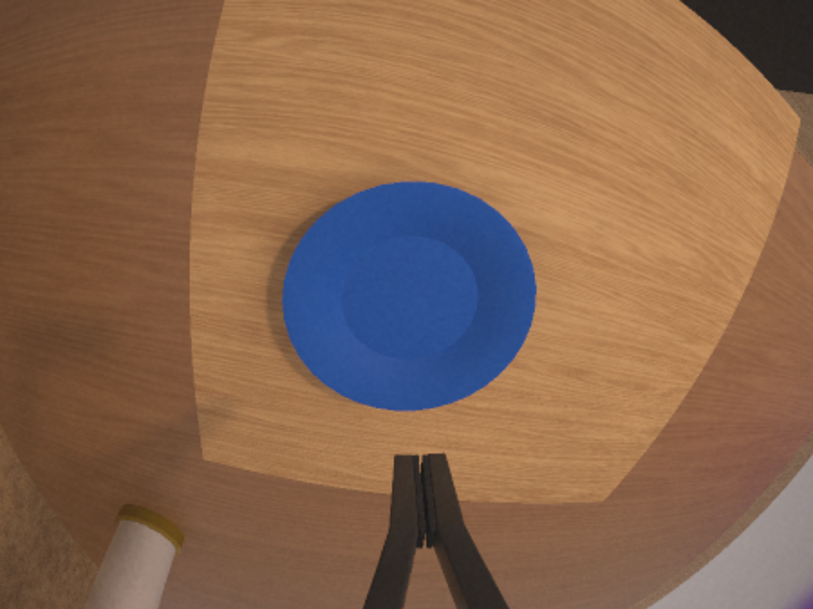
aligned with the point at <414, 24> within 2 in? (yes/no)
No.
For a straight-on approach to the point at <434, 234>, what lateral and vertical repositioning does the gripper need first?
0.7 in right; 1.3 in up.
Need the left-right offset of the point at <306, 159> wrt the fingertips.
1.9 in left.
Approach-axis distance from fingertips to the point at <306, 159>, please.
About 5.0 in.
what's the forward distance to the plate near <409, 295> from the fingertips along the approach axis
About 4.8 in.
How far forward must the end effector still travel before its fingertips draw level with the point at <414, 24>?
About 5.0 in.
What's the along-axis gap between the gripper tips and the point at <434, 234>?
About 4.8 in.
